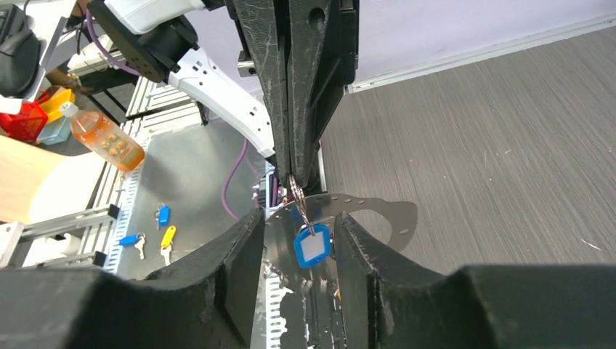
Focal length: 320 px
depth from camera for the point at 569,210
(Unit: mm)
Roughly 481mm.
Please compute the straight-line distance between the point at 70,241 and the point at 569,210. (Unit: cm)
Roughly 99.0cm.
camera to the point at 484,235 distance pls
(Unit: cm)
Roughly 49.6cm.
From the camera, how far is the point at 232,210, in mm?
Roughly 654mm.
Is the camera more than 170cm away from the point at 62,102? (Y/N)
Y.
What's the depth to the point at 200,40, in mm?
Roughly 699mm.
